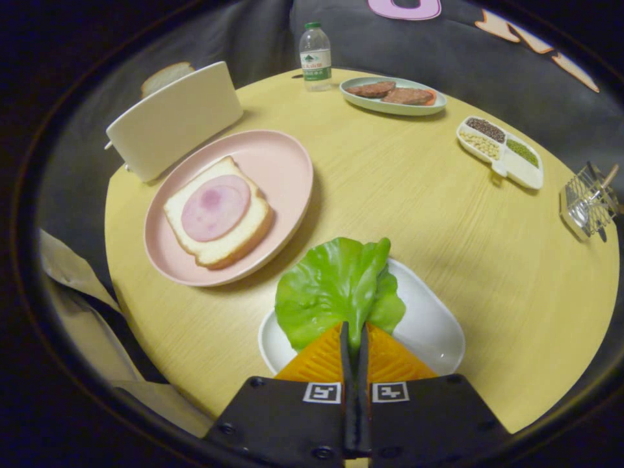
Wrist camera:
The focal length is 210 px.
closer to camera (the green lettuce leaf at (335, 289) vs the pink plate at (281, 169)): The green lettuce leaf.
sensor-to-round pink ham slice at (216, 207) distance: 18.9 cm.
point (451, 168) z-depth: 20.8 cm.
excess range of point (530, 173) relative to point (536, 257): 3.3 cm.
nearest pick (the round wooden table at (430, 214), the white oval tray at (433, 321)): The white oval tray.
estimated depth of point (370, 287): 13.4 cm.
point (375, 260) distance to camera: 14.4 cm.
dist the white oval tray at (433, 321) to the pink plate at (281, 169): 22.2 cm.
